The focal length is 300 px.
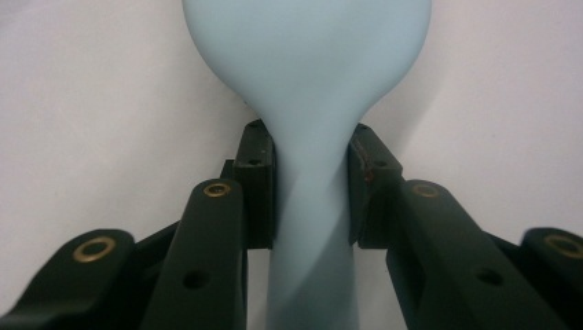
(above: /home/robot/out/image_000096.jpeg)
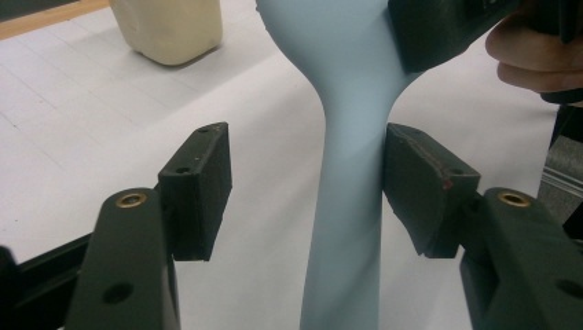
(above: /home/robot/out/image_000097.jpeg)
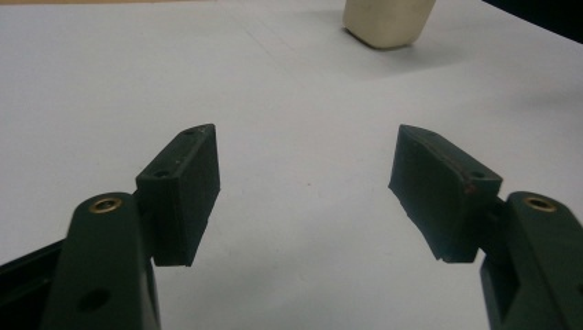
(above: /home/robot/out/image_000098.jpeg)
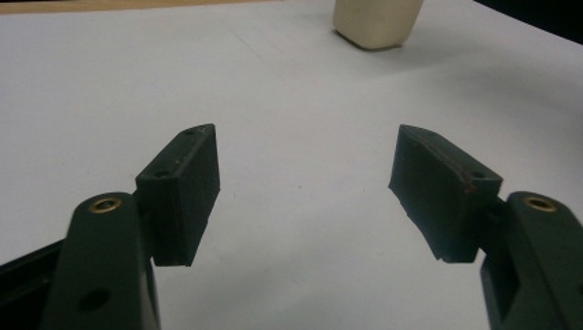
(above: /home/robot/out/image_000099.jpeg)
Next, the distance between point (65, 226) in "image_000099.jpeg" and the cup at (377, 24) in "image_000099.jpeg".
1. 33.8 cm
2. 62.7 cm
1
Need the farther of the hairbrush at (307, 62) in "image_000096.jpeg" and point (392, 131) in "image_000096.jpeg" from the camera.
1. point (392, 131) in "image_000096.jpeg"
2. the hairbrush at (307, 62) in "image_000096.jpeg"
1
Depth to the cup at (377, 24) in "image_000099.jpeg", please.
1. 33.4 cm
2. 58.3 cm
1
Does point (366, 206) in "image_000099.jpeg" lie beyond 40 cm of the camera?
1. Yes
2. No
2
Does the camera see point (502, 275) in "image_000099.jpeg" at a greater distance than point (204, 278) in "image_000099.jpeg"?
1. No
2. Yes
1
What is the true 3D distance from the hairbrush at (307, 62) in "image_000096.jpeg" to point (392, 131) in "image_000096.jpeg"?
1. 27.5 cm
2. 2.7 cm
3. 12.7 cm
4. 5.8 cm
4
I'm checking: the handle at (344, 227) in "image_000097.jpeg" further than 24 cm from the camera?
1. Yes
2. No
2
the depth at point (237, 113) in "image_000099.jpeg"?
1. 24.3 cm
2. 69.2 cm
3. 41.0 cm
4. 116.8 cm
1
